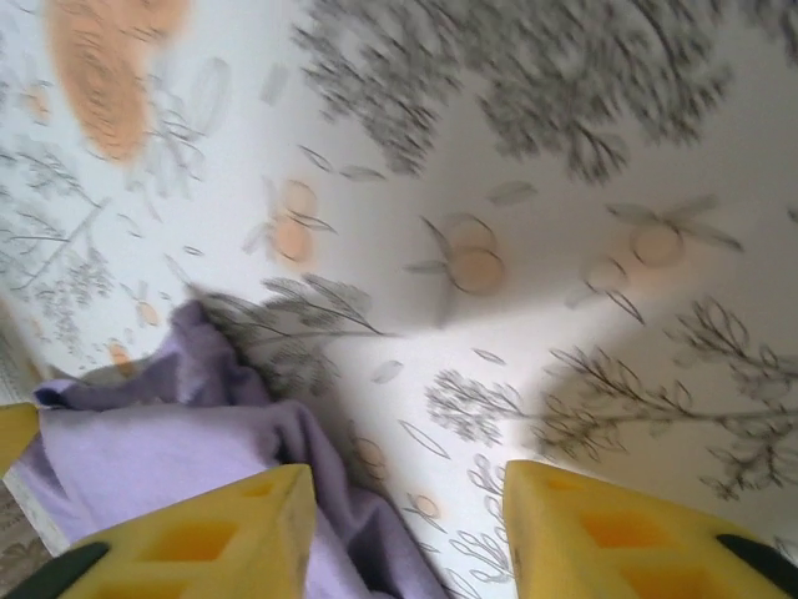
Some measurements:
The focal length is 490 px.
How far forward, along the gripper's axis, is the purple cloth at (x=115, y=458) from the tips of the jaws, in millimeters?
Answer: 77
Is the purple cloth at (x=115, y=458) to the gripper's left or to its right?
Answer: left
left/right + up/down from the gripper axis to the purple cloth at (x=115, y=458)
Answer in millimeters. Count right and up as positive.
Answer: -114, -66
